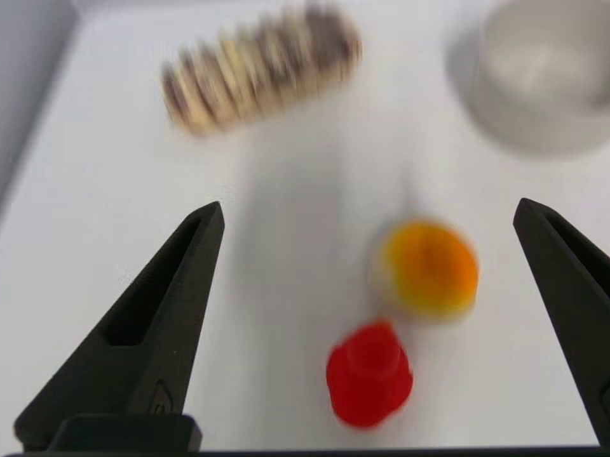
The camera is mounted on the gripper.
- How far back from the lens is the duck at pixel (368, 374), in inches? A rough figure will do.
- The distance between the lens and the duck at pixel (368, 374) is 8 inches.
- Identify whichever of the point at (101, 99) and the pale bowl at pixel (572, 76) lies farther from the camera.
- Between the point at (101, 99) and the pale bowl at pixel (572, 76), the more distant from the lens is the point at (101, 99).
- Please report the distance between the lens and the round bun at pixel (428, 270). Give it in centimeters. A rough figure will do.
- The round bun at pixel (428, 270) sits 21 centimeters from the camera.
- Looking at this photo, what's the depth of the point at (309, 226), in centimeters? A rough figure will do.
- The point at (309, 226) sits 28 centimeters from the camera.
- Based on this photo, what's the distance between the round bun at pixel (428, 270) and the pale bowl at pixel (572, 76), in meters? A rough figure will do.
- Going straight from the round bun at pixel (428, 270) to the pale bowl at pixel (572, 76) covers 0.21 meters.
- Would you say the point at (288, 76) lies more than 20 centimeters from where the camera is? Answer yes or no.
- yes
